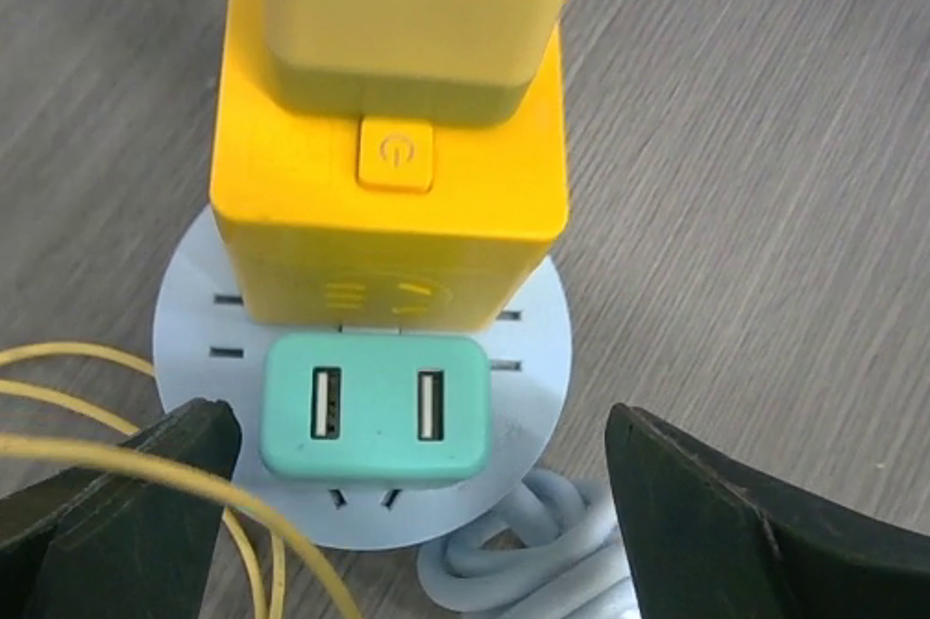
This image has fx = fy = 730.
Which of the yellow cube at pixel column 381, row 222 or the teal USB charger sits with a smaller gap to the image's lower border?
Answer: the teal USB charger
Calling sorted(objects, key=lambda o: o.y) on pixel coordinates with y pointing down, which is last, the yellow cube at pixel column 381, row 222 or the teal USB charger?
Answer: the teal USB charger
